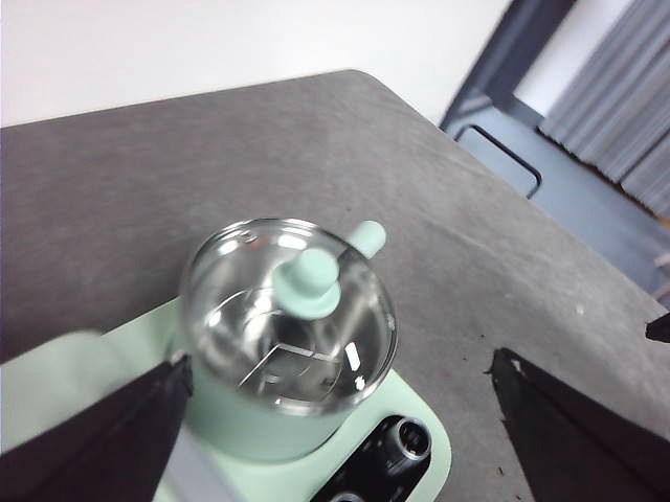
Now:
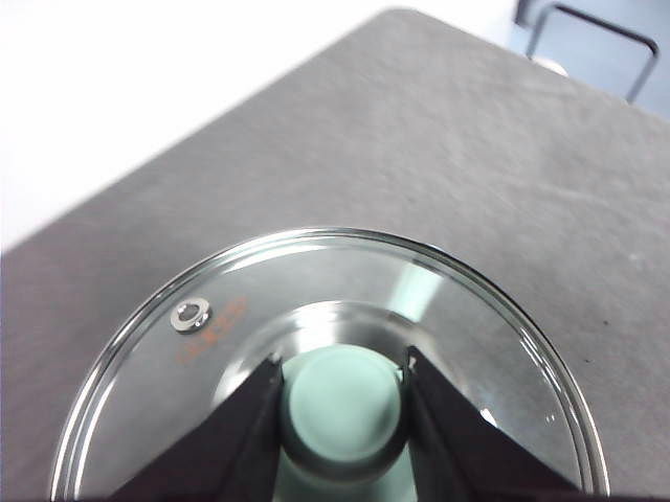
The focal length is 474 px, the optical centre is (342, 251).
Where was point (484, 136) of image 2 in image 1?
[412, 182]
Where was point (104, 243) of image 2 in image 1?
[63, 160]
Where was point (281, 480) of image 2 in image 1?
moved
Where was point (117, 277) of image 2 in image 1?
[70, 191]
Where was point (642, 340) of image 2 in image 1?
hidden
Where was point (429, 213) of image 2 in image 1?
[361, 223]
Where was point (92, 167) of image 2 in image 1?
[70, 93]
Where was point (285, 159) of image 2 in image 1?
[248, 147]
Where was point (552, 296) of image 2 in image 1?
[445, 307]
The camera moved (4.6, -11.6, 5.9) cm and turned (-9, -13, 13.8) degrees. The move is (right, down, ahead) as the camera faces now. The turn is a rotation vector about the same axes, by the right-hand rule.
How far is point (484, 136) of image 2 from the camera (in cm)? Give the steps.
Match in image 1: (412, 182)
Lens distortion: small
Corrected for the turn = (412, 182) rotated by (9, 13, -13.8) degrees = (502, 67)
Parallax in y = 67 - 136 = -69 px
Pixels from centre = 67 - 251 = -184 px
Depth = (focal length * move down - pixels from centre * move ahead) / parallax = (474 * (-11.6) - (-184) * 5.9) / (-69) = (-5498.4 - (-1085.6)) / (-69) = -4412.8 / (-69) = 64.0 cm
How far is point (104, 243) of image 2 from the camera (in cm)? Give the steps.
Match in image 1: (63, 160)
Lens distortion: small
Corrected for the turn = (63, 160) rotated by (9, 13, -13.8) degrees = (165, 147)
Parallax in y = 147 - 243 = -96 px
Pixels from centre = 147 - 251 = -104 px
Depth = (focal length * move down - pixels from centre * move ahead) / parallax = (474 * (-11.6) - (-104) * 5.9) / (-96) = (-5498.4 - (-613.6)) / (-96) = -4884.8 / (-96) = 50.9 cm
